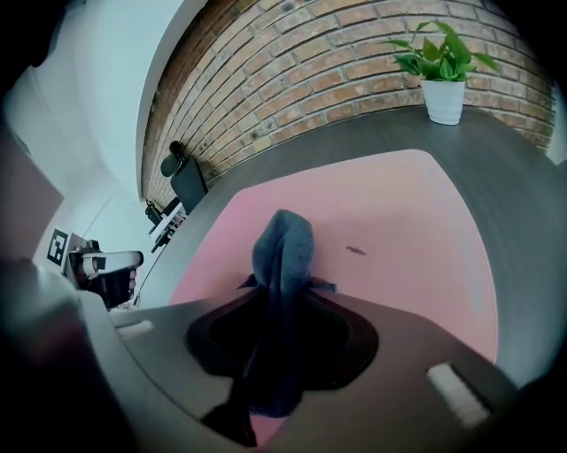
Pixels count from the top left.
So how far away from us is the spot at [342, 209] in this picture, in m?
About 0.155 metres.

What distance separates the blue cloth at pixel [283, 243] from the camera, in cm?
About 11.2 centimetres from the camera.

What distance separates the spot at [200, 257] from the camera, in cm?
About 25.5 centimetres.

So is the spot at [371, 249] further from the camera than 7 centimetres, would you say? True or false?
true

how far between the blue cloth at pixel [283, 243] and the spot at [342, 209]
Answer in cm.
About 9.0 centimetres apart.

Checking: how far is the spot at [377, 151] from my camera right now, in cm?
That's 19.2 centimetres.

